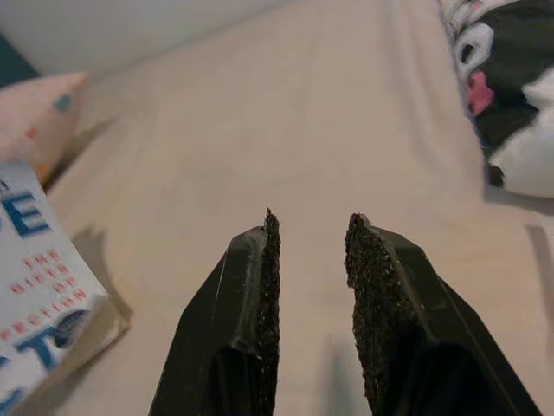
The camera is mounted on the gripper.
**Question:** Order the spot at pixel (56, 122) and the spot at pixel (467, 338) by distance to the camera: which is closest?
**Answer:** spot at pixel (467, 338)

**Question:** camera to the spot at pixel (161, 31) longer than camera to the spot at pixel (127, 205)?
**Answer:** Yes

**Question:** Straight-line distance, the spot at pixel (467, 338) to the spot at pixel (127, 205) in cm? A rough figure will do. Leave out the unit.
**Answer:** 44

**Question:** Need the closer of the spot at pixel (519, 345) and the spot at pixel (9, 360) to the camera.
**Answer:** spot at pixel (519, 345)

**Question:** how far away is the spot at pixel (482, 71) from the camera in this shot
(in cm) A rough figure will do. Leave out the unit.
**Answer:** 28

